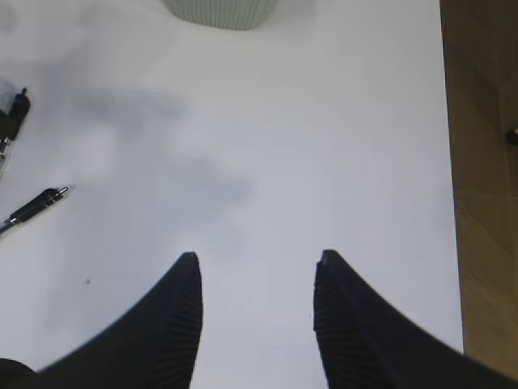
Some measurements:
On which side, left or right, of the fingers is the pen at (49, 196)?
left
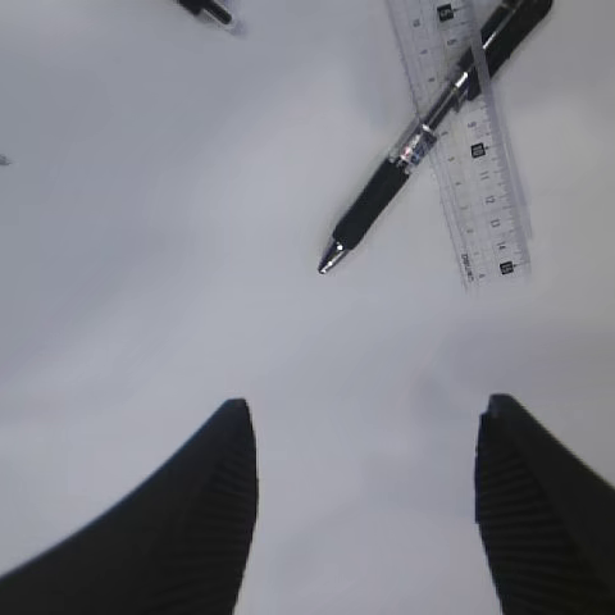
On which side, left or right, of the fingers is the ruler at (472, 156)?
right
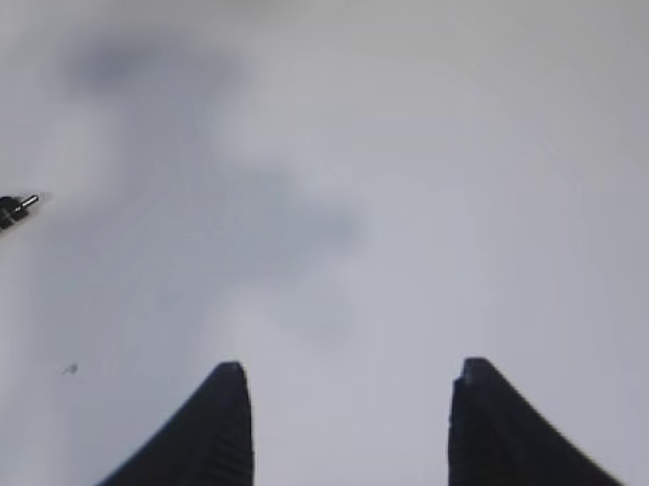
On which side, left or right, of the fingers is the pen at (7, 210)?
left
